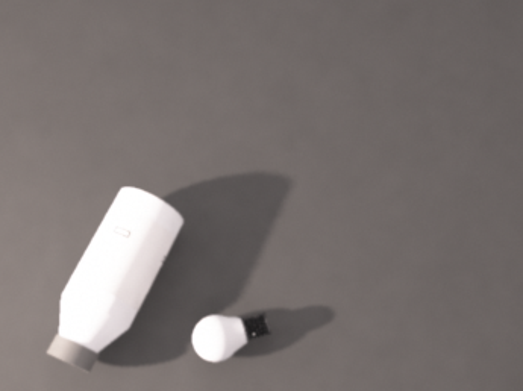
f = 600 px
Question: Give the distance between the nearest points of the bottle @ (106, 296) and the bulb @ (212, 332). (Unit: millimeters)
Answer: 40

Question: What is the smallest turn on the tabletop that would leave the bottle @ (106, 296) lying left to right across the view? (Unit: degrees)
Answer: 67

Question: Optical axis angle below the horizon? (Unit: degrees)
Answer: 66

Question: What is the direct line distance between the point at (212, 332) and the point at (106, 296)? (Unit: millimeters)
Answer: 71

